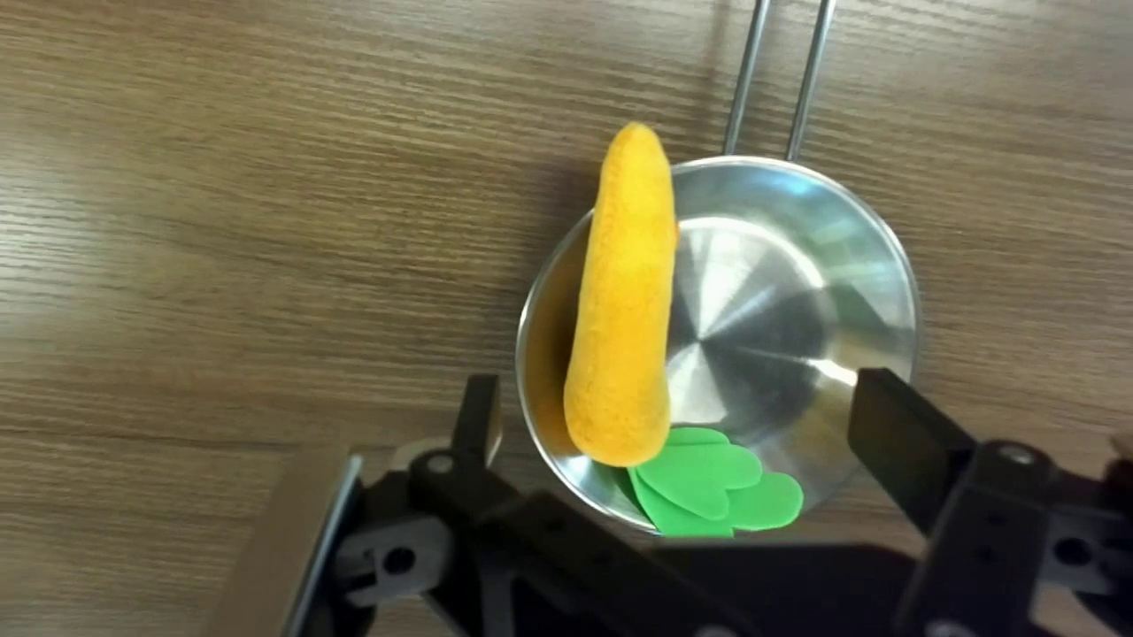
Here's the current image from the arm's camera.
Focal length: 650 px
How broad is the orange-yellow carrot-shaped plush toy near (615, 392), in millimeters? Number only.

27

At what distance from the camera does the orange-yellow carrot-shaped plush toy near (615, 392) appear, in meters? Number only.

0.196

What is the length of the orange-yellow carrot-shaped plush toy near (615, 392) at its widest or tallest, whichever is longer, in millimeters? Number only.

105

